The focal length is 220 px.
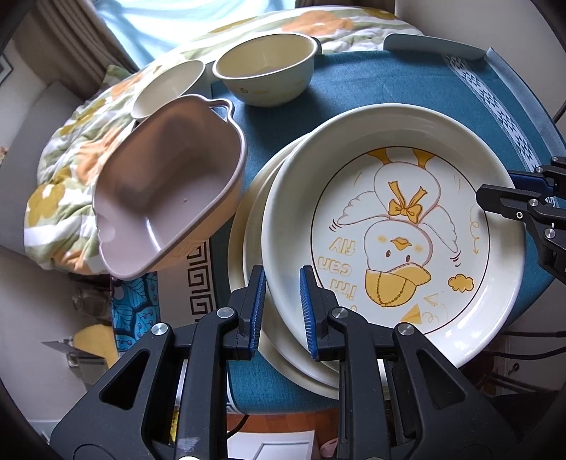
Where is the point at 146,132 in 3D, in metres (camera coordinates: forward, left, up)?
(0.186, 0.145, 0.091)

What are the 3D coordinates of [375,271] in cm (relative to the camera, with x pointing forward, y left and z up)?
(13.2, -6.1, -3.6)

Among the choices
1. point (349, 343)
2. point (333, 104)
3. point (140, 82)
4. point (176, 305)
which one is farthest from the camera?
point (140, 82)

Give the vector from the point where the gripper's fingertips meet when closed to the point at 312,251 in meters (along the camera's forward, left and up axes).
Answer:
(0.011, -0.020, 0.013)

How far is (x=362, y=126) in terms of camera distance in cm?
14.5

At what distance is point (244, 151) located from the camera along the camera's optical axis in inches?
5.21

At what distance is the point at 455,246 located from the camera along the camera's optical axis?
125mm

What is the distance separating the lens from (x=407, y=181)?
14.8 centimetres

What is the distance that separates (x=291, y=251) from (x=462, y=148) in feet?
0.525

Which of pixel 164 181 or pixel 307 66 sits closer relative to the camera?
pixel 307 66

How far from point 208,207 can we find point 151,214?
0.444ft

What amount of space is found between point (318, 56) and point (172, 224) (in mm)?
306

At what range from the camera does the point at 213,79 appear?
0.271 m

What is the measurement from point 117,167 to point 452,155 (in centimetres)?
32.2

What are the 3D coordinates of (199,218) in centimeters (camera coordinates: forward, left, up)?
(12.1, 4.8, 0.0)

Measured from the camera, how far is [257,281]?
0.332ft

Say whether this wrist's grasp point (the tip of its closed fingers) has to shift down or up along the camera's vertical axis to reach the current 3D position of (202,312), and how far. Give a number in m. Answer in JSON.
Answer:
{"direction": "down", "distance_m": 0.047}

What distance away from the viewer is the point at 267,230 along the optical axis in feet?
0.417

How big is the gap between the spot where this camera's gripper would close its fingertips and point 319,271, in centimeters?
2.4

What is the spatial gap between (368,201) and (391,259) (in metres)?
0.045

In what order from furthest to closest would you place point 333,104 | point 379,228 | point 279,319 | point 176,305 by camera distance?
1. point 333,104
2. point 176,305
3. point 379,228
4. point 279,319

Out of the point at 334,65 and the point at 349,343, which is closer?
the point at 349,343

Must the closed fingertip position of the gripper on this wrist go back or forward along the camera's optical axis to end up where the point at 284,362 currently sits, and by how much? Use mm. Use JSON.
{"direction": "back", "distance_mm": 22}

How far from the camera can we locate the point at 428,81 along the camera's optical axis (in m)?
0.211

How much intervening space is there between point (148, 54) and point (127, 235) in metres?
1.413

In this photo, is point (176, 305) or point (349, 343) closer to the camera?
point (349, 343)

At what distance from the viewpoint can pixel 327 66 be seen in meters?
0.247
